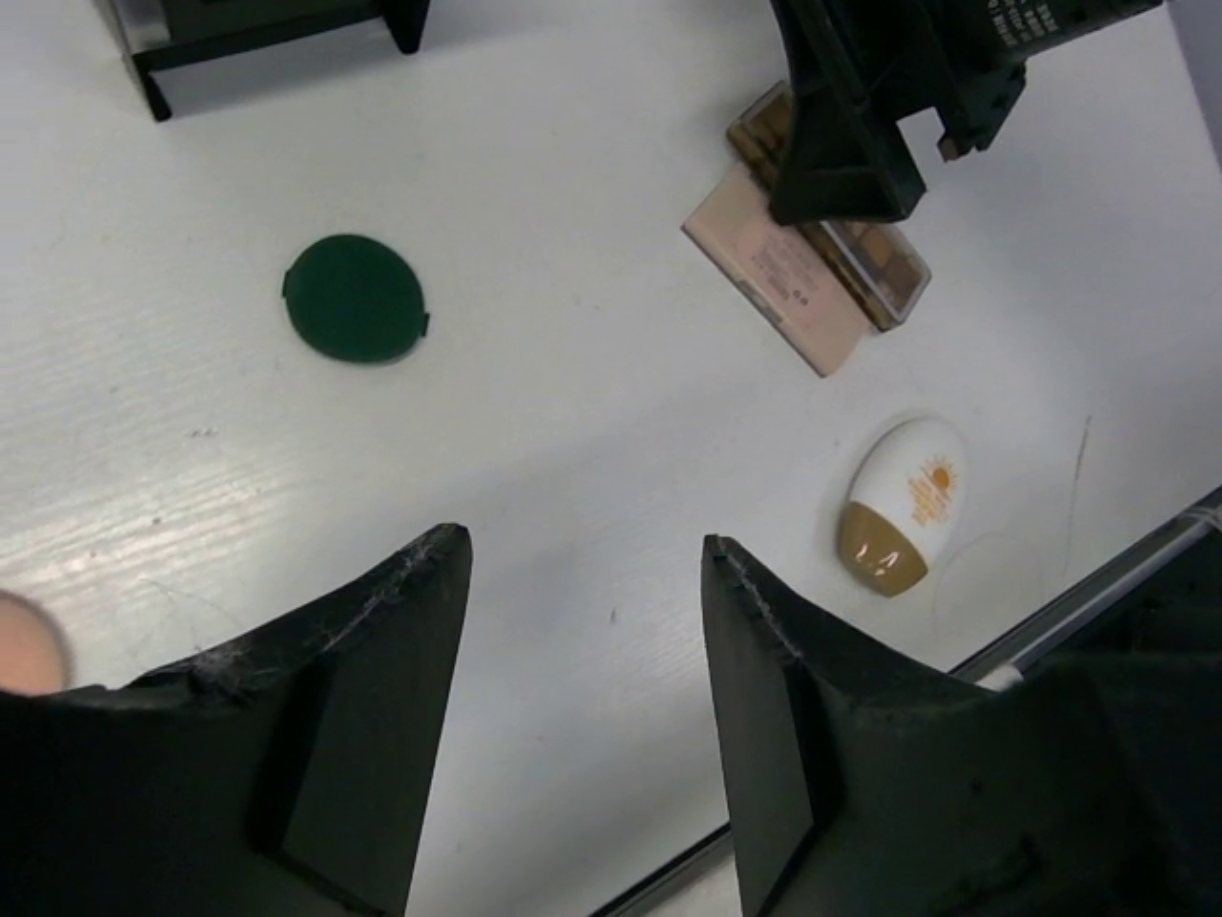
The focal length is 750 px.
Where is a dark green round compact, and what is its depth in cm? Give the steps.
Location: (354, 297)
Opposite edges: (306, 252), (406, 352)
Size in pixels = √((406 − 306)² + (352 − 252)²) = 141 px
Physical size ≈ 5.3 cm
Depth = focal length × physical size ÷ size in pixels = 750 × 5.3 ÷ 141 = 28.2 cm
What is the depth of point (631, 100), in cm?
35.1
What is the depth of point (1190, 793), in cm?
3.0
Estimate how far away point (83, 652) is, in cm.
25.2
